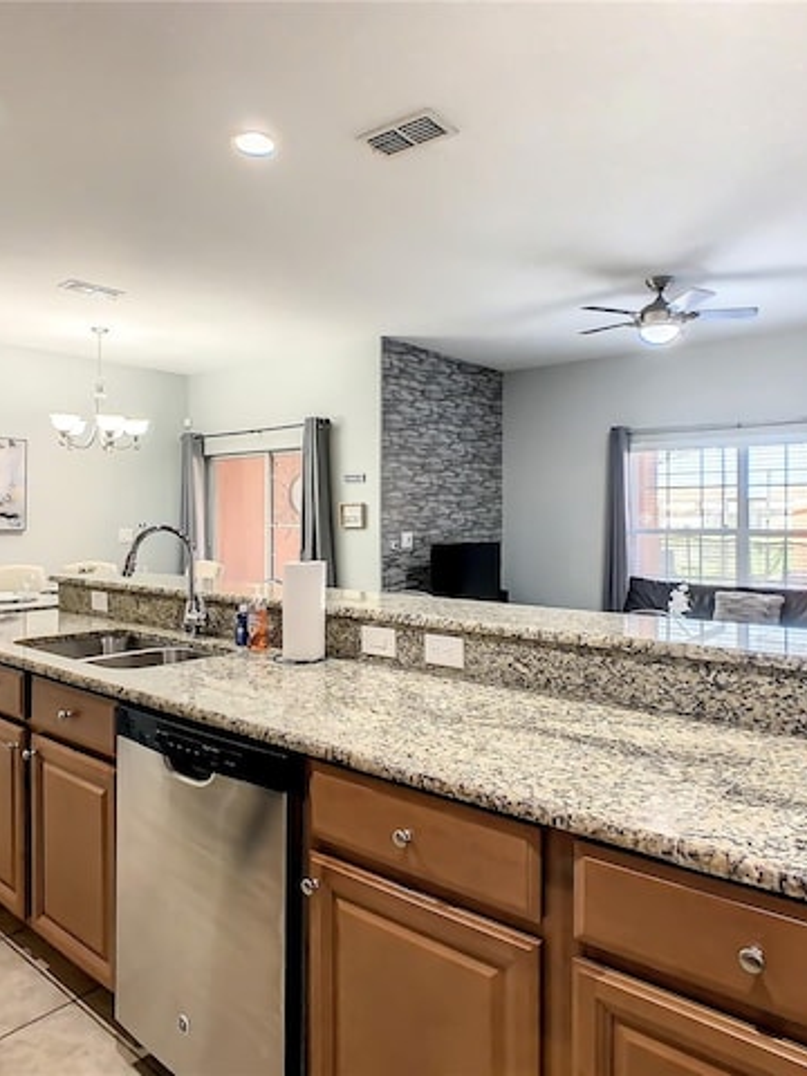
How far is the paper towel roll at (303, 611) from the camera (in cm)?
214.1
